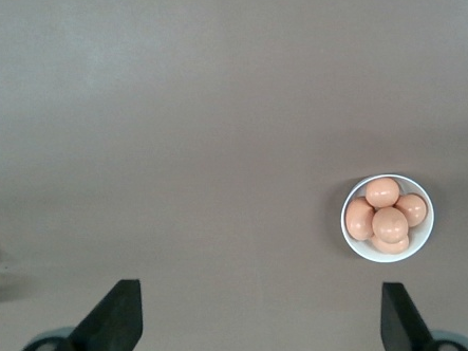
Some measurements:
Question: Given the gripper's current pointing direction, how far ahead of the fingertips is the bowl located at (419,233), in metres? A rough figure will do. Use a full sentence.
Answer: Counting only the direction the gripper points, the bowl is ahead of the jaw tips by 0.36 m.

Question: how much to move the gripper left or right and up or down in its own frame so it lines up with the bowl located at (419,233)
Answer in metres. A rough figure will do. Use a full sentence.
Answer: To center the bowl located at (419,233) on the tool axis, the gripper moves 0.18 m right and 0.10 m down.

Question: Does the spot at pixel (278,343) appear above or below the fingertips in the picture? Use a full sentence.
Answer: In the picture, the spot at pixel (278,343) is below the fingertips.

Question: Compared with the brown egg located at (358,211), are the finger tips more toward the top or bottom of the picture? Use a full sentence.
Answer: The finger tips are nearer the bottom of the picture than the brown egg located at (358,211).

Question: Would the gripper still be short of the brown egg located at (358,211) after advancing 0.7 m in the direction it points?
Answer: No.

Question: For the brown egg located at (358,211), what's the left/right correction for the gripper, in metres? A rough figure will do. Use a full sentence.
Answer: Lining my fingers up with the brown egg located at (358,211) takes a sideways move of 0.10 m right.

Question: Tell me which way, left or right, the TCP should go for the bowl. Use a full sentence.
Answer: To reach the bowl, the hand has to go right.

